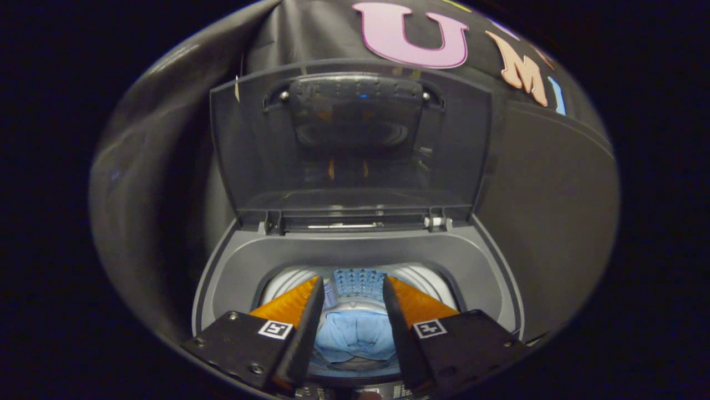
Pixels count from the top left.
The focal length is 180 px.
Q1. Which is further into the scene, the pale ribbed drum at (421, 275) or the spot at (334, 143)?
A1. the pale ribbed drum at (421, 275)

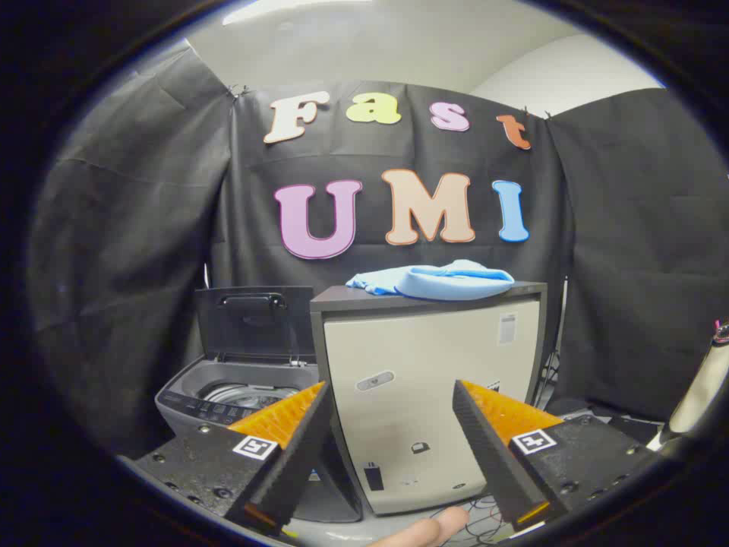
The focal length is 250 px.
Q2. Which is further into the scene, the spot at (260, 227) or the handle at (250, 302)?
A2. the spot at (260, 227)

